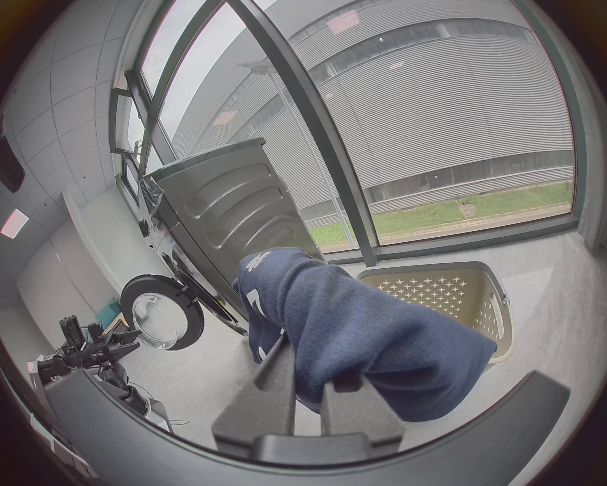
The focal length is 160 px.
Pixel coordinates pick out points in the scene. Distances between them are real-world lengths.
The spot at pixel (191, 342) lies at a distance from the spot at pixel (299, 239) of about 31.5 inches.
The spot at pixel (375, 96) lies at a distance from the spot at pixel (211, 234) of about 32.3 inches.
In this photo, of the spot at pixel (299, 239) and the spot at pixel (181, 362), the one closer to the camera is the spot at pixel (299, 239).
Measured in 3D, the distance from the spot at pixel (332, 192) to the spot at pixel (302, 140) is 12.8 inches.
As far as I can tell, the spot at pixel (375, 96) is 20.7 inches from the camera.
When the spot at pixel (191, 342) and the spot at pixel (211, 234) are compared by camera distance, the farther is the spot at pixel (191, 342).
